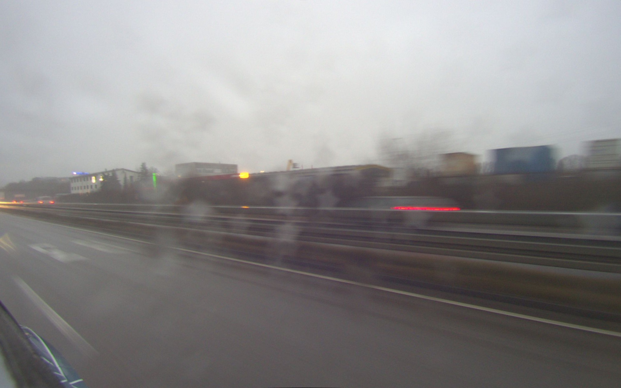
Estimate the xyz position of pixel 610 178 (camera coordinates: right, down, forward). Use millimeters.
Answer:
(15295, -709, 16189)

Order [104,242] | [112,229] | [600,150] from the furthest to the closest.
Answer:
1. [600,150]
2. [112,229]
3. [104,242]

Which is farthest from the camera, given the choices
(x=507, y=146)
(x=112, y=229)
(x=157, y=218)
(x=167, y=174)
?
(x=167, y=174)

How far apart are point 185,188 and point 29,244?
2968 cm

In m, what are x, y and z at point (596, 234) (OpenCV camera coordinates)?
(4.15, 0.58, 4.60)

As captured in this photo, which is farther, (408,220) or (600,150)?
(600,150)

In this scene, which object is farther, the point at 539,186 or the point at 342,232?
the point at 539,186

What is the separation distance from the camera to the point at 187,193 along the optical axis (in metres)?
38.9

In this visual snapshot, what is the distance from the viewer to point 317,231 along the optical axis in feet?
23.4

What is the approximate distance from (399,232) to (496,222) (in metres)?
1.72

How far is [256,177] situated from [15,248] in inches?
2078

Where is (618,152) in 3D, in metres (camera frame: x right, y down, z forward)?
(26.78, -3.40, 27.60)

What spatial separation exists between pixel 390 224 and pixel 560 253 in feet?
8.87

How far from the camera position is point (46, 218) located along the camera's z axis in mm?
24877

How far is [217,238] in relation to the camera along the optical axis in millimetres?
10589

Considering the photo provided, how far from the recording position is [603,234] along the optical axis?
461cm

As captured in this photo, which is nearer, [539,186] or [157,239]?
[157,239]

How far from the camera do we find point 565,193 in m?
16.4

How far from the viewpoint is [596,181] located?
16.8 metres

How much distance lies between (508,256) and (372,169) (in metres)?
19.7

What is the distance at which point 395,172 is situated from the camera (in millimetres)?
23853

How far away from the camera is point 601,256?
4.10 metres

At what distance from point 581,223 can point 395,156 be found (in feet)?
62.6
